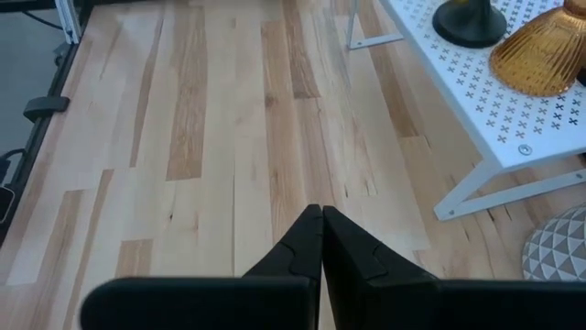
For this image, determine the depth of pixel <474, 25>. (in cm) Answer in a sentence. From the look of it, pixel <474, 25> is 27.9 cm from the camera.
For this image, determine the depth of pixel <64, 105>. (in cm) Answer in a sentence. From the look of it, pixel <64, 105> is 44.6 cm from the camera.
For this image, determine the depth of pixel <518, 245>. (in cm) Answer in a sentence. From the look of it, pixel <518, 245> is 32.7 cm from the camera.
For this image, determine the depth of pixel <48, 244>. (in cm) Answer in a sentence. From the look of it, pixel <48, 244> is 34.7 cm from the camera.
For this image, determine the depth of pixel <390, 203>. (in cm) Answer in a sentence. From the look of it, pixel <390, 203> is 35.6 cm from the camera.
